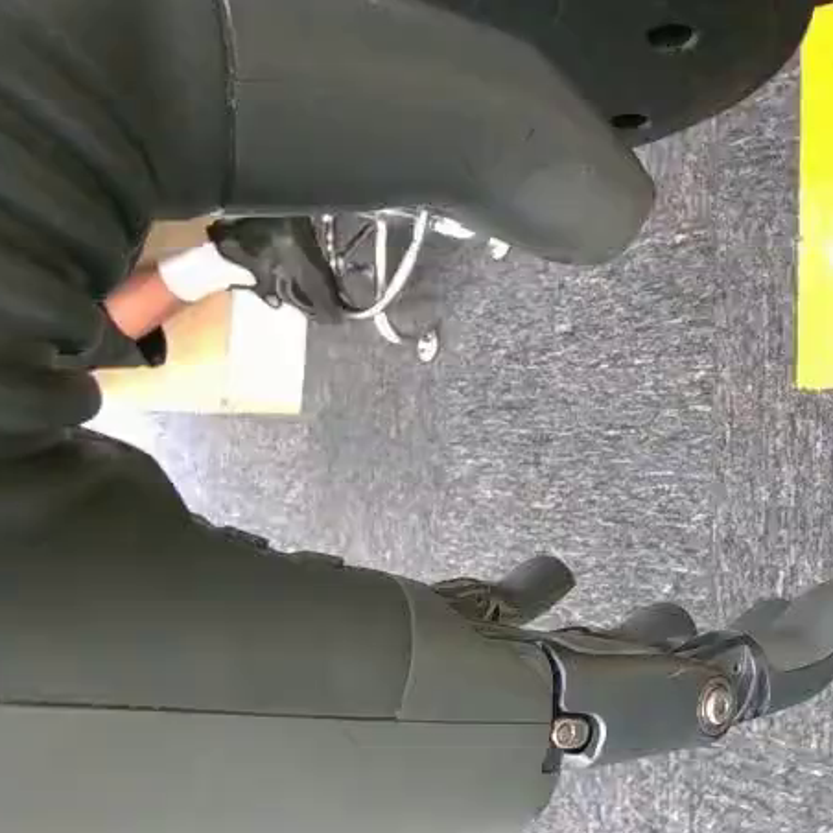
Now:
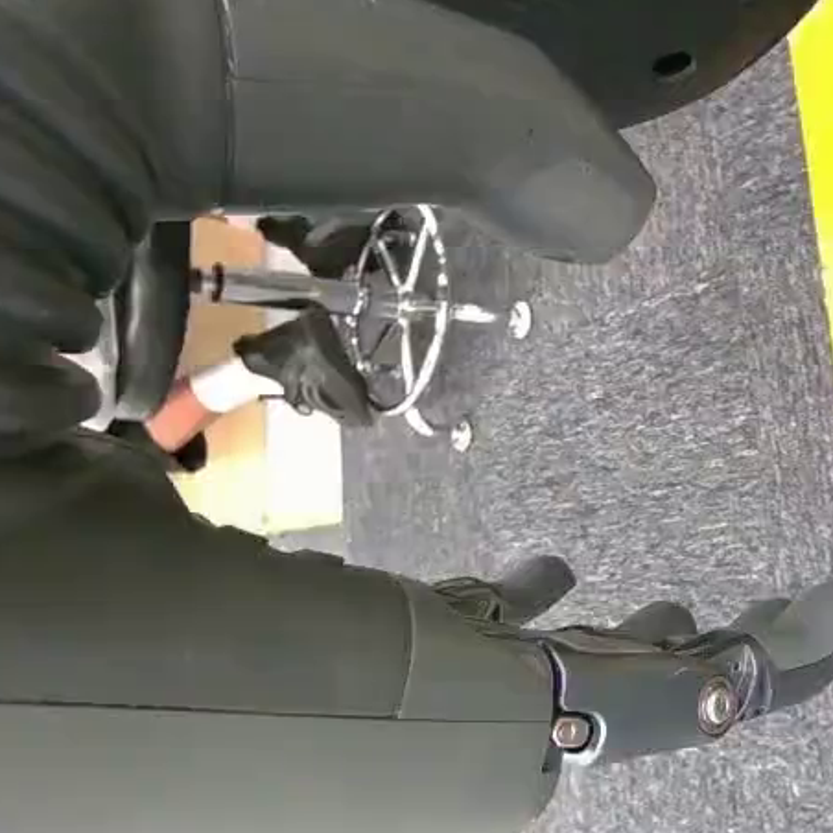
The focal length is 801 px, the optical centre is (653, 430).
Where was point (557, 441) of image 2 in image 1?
[521, 367]
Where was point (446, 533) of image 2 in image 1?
[402, 440]
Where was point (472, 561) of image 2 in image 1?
[424, 471]
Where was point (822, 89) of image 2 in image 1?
[827, 58]
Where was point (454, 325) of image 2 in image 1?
[432, 236]
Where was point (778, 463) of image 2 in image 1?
[730, 422]
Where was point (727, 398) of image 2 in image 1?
[690, 352]
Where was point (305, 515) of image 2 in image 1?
[264, 400]
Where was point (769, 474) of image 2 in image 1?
[720, 432]
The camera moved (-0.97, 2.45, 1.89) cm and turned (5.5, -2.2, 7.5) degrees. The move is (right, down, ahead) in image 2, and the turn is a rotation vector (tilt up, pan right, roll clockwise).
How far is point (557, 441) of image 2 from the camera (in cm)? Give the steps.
In image 1: (521, 367)
Lens distortion: small
Corrected for the turn = (521, 367) rotated by (-5.5, 2.2, -7.5) degrees = (551, 460)
Shift in y = 460 - 441 = 19 px
Pixels from centre = 460 - 430 = 30 px
Depth = (focal length × move down - pixels from centre × move ahead) / shift = (801 × 2.45 - 30 × 1.89) / 19 = (1962.45 - 56.7) / 19 = 1905.75 / 19 = 100.3 cm
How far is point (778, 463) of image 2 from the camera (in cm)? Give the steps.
In image 1: (730, 422)
Lens distortion: small
Corrected for the turn = (730, 422) rotated by (-5.5, 2.2, -7.5) degrees = (765, 487)
Shift in y = 487 - 463 = 24 px
Pixels from centre = 487 - 430 = 57 px
Depth = (focal length × move down - pixels from centre × move ahead) / shift = (801 × 2.45 - 57 × 1.89) / 24 = (1962.45 - 107.73) / 24 = 1854.72 / 24 = 77.3 cm
